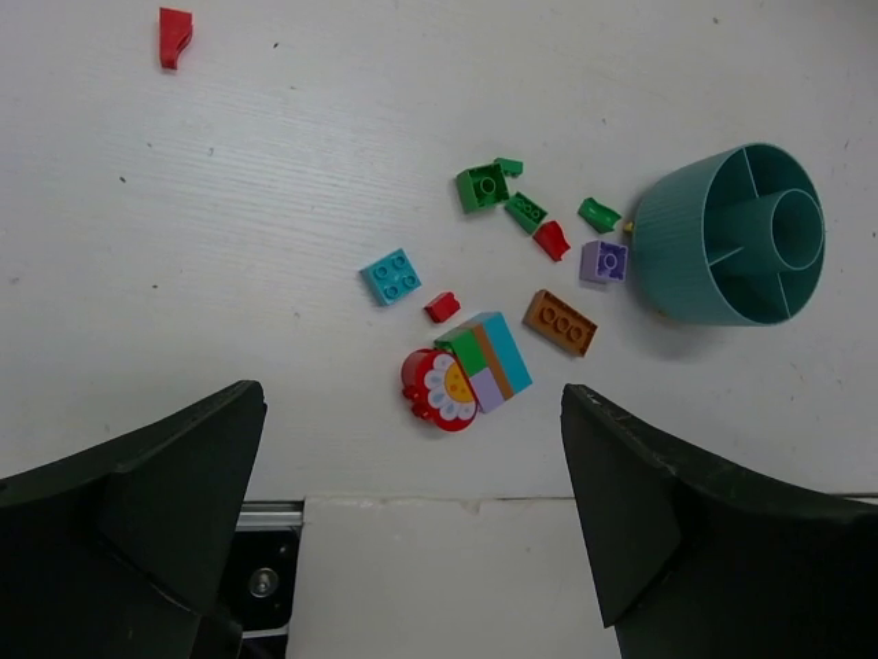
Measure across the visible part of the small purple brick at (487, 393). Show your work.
Actual span ≈ 3.0 cm
Opposite edges: (477, 373), (494, 408)
Span in pixels = √((494 - 477)² + (408 - 373)²) = 39 px
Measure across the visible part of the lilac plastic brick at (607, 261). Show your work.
Actual span ≈ 4.0 cm
Opposite edges: (582, 259), (626, 264)
Span in pixels = √((626 - 582)² + (264 - 259)²) = 44 px
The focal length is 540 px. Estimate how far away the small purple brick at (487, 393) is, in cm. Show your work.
Distance = focal length × actual span / span in pixels = 540 × 3.0 / 39 = 41.5 cm
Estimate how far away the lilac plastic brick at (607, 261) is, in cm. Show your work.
Distance = focal length × actual span / span in pixels = 540 × 4.0 / 44 = 49.1 cm
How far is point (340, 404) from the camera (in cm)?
40.1
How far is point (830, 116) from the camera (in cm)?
60.8
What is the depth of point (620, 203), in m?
0.50
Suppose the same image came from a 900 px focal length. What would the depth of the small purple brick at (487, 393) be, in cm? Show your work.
Distance = focal length × actual span / span in pixels = 900 × 3.0 / 39 = 69.2 cm
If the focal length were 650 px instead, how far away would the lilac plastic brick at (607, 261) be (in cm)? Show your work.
Distance = focal length × actual span / span in pixels = 650 × 4.0 / 44 = 59.1 cm
